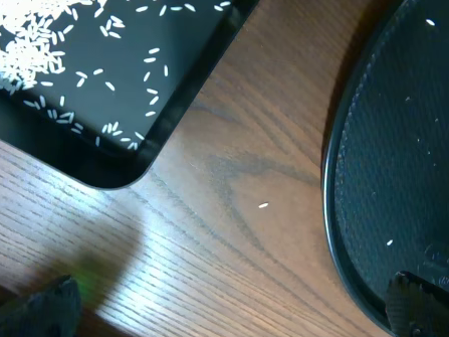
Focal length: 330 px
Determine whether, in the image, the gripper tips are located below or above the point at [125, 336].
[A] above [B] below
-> [A] above
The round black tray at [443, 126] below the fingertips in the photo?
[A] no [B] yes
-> [A] no
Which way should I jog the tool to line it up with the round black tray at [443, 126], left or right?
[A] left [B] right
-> [B] right
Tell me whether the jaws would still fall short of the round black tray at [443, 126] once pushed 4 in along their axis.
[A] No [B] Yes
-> [B] Yes
